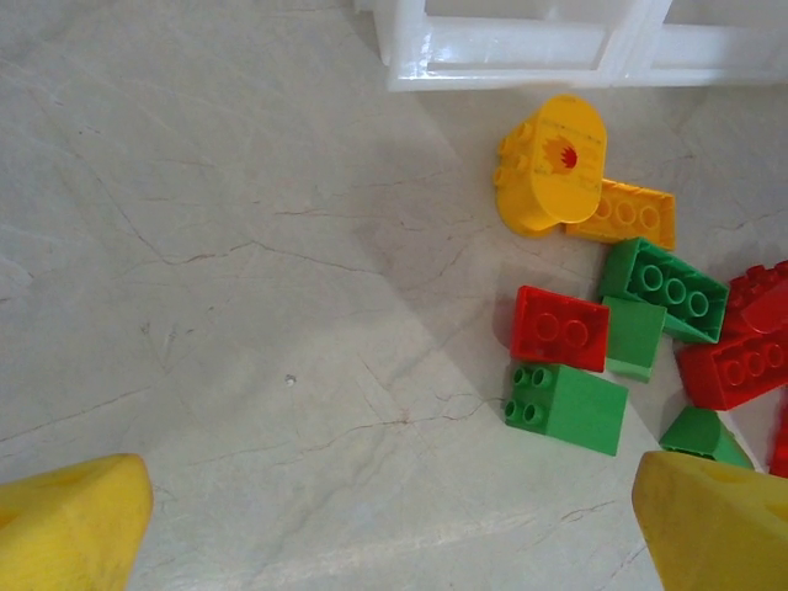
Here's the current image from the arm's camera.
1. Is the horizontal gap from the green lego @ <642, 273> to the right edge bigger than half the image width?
no
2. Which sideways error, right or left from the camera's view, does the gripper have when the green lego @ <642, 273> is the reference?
left
